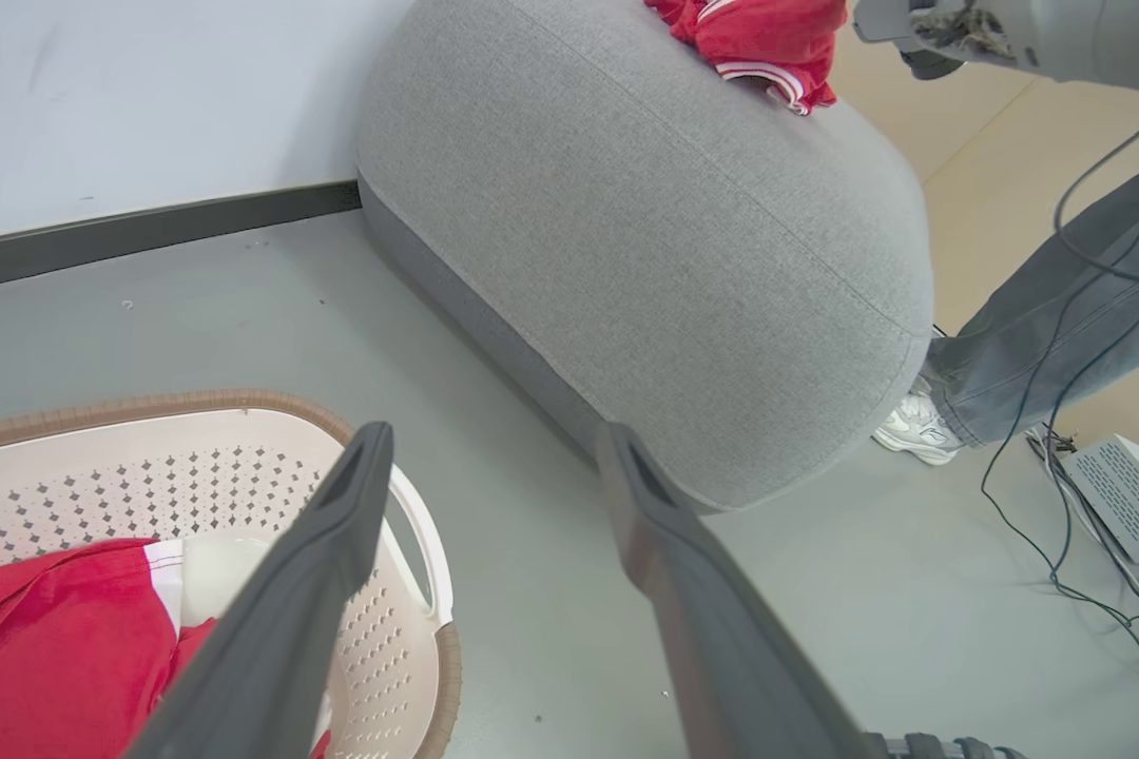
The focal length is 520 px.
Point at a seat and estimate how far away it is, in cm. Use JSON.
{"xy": [653, 244], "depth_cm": 39.3}
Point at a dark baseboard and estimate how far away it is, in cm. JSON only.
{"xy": [127, 238], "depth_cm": 48.5}
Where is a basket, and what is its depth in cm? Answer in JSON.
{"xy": [147, 406], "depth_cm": 26.3}
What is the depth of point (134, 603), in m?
0.30
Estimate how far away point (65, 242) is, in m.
0.44
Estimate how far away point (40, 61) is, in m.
0.33
